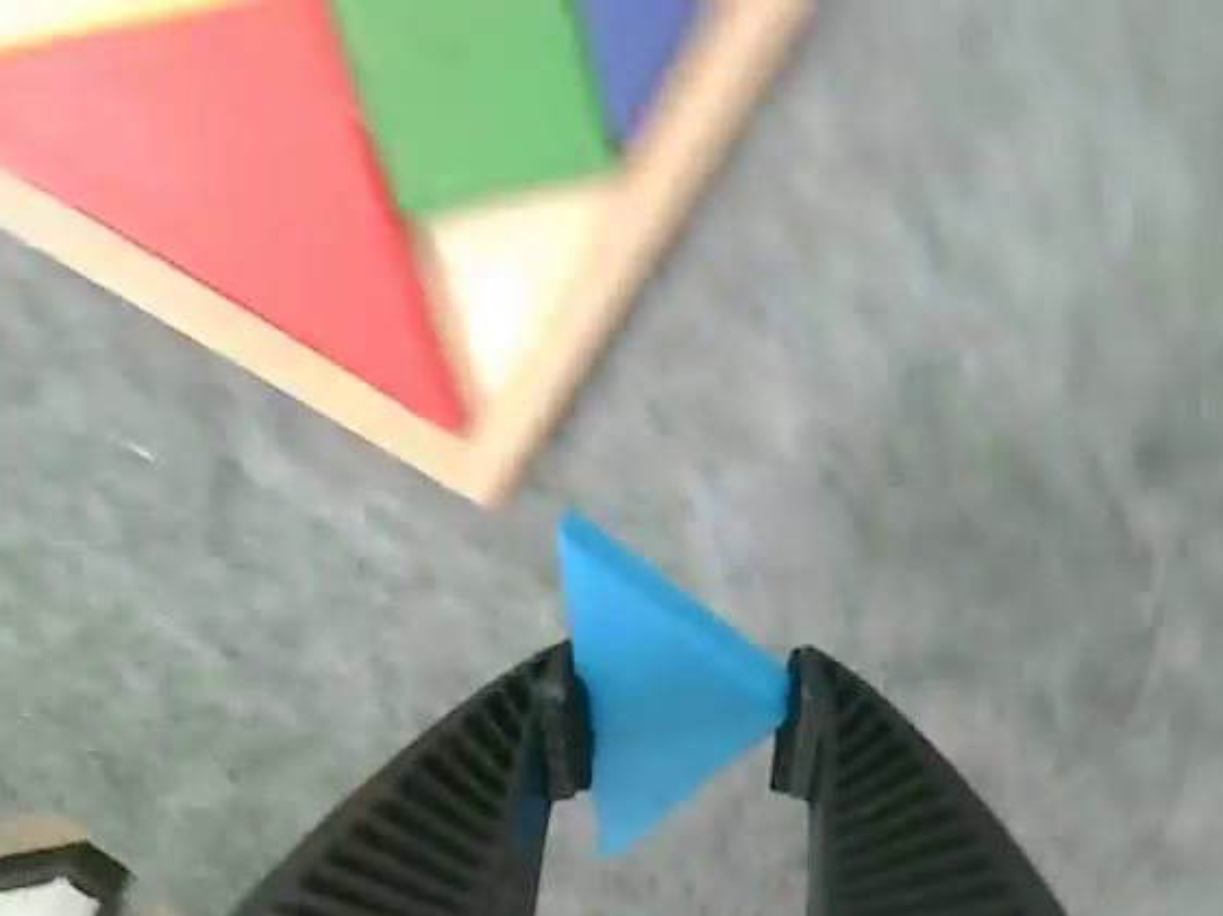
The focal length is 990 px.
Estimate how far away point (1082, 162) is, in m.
0.182
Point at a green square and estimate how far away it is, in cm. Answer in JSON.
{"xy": [473, 98], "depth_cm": 16.5}
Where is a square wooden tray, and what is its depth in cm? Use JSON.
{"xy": [610, 281], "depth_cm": 17.8}
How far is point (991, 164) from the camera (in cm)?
18.1
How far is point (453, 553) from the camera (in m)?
0.203
